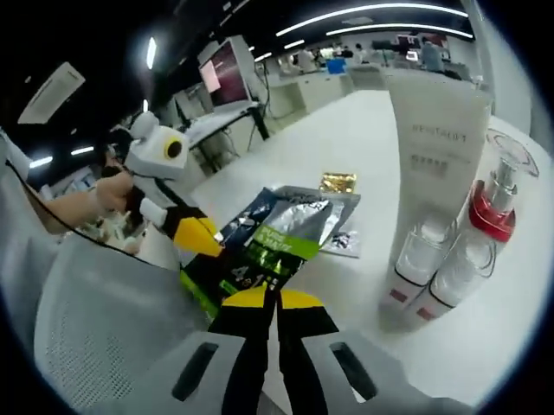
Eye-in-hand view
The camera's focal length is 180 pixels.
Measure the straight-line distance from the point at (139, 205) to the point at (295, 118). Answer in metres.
Around 3.396 m, point to point.
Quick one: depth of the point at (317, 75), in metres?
The camera is 2.409 m from the point at (317, 75).
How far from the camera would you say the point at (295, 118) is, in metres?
3.078 m.
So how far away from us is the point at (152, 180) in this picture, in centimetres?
About 18.6 cm.
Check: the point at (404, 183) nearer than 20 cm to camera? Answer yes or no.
Yes.
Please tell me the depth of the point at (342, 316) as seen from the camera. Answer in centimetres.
Looks like 15.5 cm.
